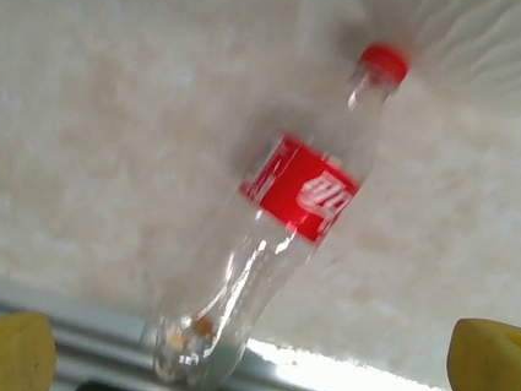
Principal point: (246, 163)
**Question:** Compute the position of the bottle relative to the camera in inches. Axis convention: x right, y down, z forward.
**Answer:** (0.9, 1.2, 10.8)

